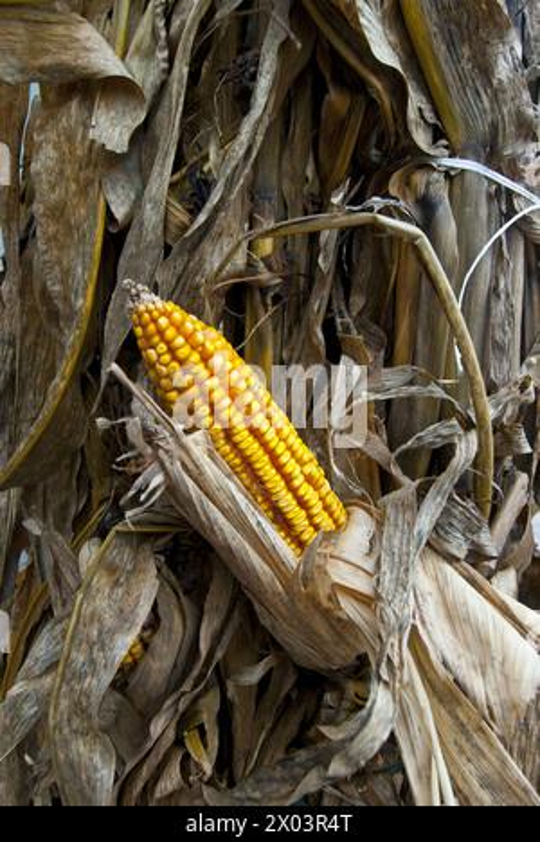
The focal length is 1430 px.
Confirm or deny: the corn cob at [234, 418] is wider than 0.9 in. True or false?
Answer:
true
Estimate the distance from the camera to the corn cob at [234, 418]. (Unit: inches)
Answer:
29.8 in
how long is the corn cob at [234, 418] actually, not in the image
(Unit: inches)
Answer:
6.7 in
